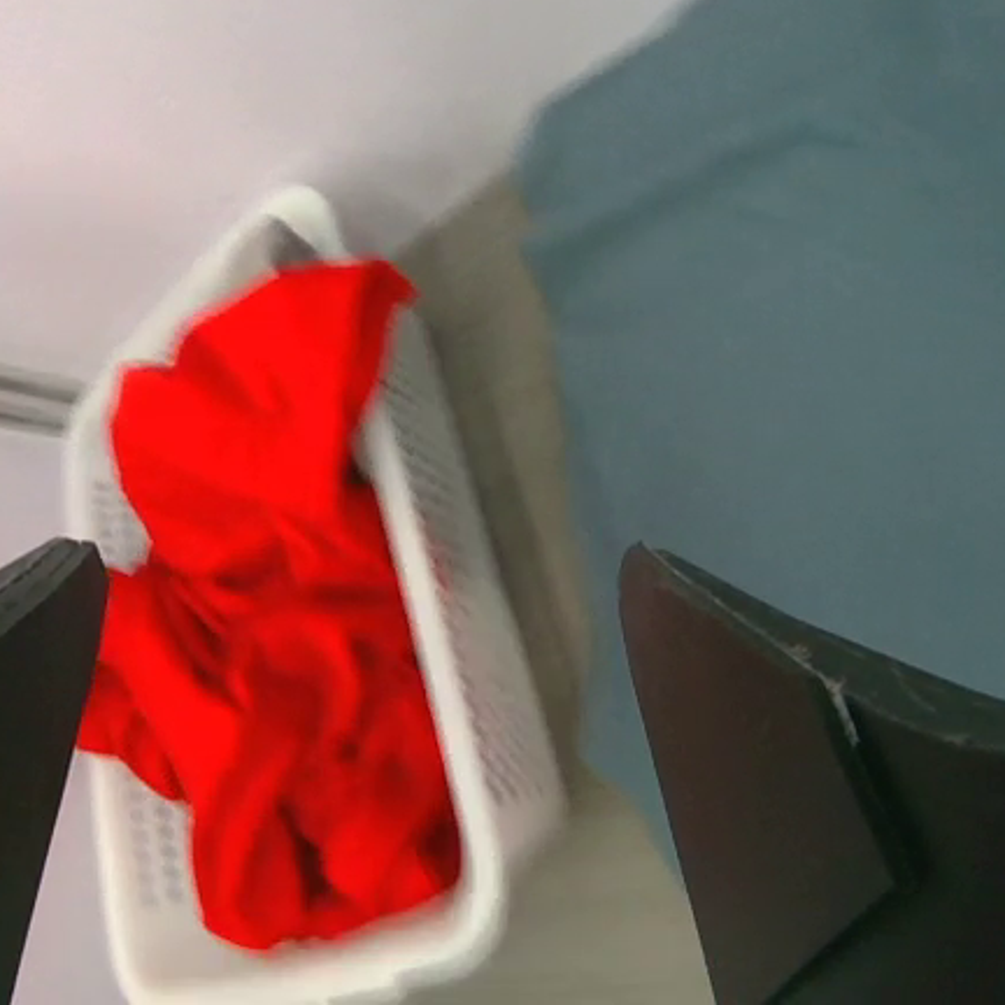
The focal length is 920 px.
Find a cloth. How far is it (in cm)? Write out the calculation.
Location: (257, 692)
Edges: (227, 309), (282, 942)
Apparent span = √((282 − 227)² + (942 − 309)²) = 635 px
Real span ≈ 26.1 cm
Depth = focal length × real span / apparent span = 920 × 26.1 / 635 = 37.8 cm
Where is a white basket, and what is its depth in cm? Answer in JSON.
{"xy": [366, 964], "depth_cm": 33.3}
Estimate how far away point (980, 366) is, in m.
0.311
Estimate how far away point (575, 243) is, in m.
0.434
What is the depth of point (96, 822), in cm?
50.8
